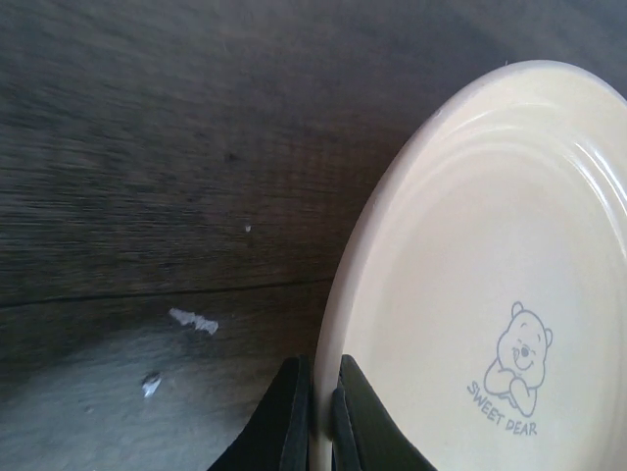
Operator: What's the range from the camera to the spot at <559, 303>?
Robot: 0.162 m.
Operator: What's the range from the camera to the spot at <149, 333>?
Robot: 0.098 m.
Operator: What's the range from the camera to the spot at <215, 66>?
Robot: 0.097 m.
Operator: What's the range from the camera to the spot at <429, 235>?
Robot: 0.127 m.
Operator: What's the range from the camera to the spot at <457, 85>?
Robot: 0.154 m.
Operator: What's the range from the camera to the spot at <7, 259>?
Robot: 0.079 m.
